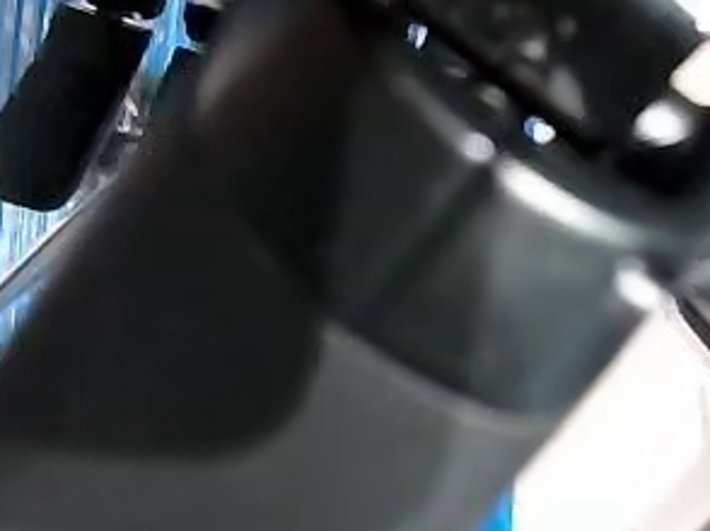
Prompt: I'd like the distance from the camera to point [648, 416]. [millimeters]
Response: Its depth is about 849 millimeters.

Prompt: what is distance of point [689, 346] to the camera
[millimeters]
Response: Its depth is about 826 millimeters.

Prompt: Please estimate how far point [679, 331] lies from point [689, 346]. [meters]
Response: It's about 0.027 meters.

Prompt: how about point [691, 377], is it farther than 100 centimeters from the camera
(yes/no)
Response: no

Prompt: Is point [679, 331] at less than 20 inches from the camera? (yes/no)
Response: no

